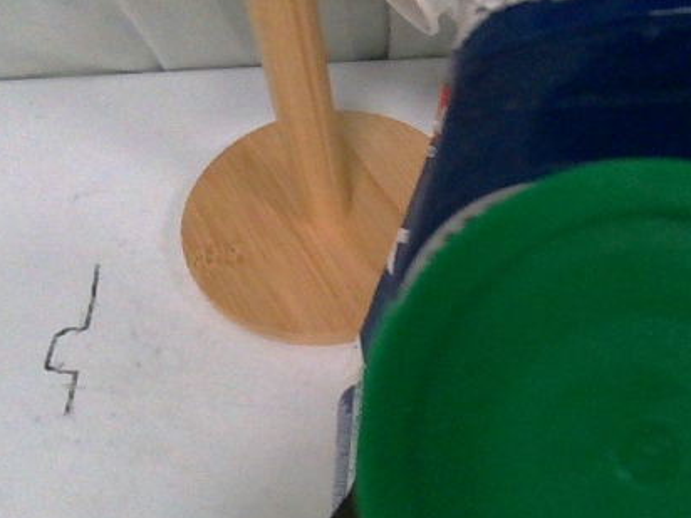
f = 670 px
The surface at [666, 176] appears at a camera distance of 0.056m.
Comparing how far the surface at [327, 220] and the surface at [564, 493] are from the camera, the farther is the surface at [327, 220].
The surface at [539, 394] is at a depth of 0.058m.
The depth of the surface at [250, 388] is 0.261m.
